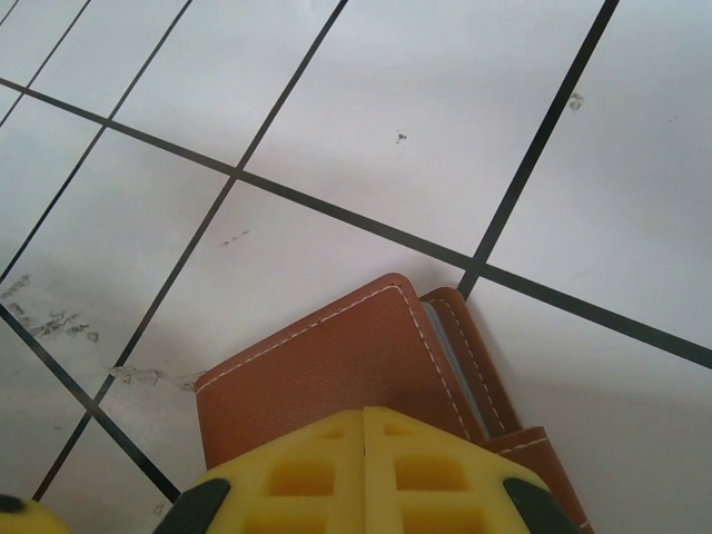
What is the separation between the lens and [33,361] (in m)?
0.178

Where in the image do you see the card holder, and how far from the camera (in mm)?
(335, 361), 107 mm

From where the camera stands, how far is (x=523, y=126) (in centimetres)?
12.8

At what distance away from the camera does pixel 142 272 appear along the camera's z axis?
0.558 feet

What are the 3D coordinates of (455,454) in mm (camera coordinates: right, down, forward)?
(16, 29, 70)

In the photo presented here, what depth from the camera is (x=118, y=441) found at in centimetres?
14.7

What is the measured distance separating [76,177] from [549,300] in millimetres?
218

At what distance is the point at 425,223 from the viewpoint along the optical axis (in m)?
0.130

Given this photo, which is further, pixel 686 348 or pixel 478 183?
pixel 478 183

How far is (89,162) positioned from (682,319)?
24.2 cm

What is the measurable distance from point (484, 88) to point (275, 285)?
0.092 metres

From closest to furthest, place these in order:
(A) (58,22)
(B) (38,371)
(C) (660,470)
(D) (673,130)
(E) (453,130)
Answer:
1. (C) (660,470)
2. (D) (673,130)
3. (E) (453,130)
4. (B) (38,371)
5. (A) (58,22)

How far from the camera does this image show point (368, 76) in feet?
0.522

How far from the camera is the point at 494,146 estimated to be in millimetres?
130

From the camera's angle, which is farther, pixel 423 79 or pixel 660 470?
pixel 423 79

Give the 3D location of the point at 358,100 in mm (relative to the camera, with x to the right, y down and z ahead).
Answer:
(1, -61, 157)

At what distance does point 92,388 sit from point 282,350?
0.093 metres

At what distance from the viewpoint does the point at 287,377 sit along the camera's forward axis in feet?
0.362
